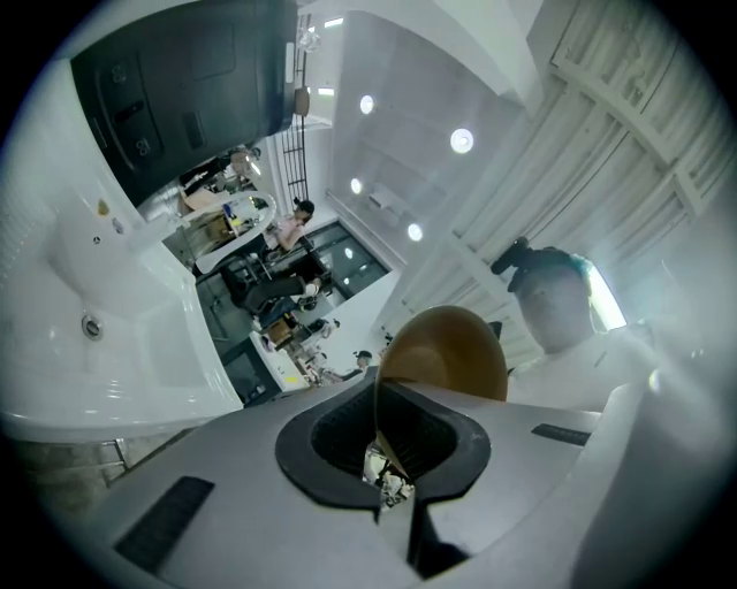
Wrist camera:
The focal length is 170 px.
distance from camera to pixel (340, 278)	541 centimetres.
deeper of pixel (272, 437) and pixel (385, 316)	Pixel (385, 316).
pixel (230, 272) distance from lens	132 centimetres.
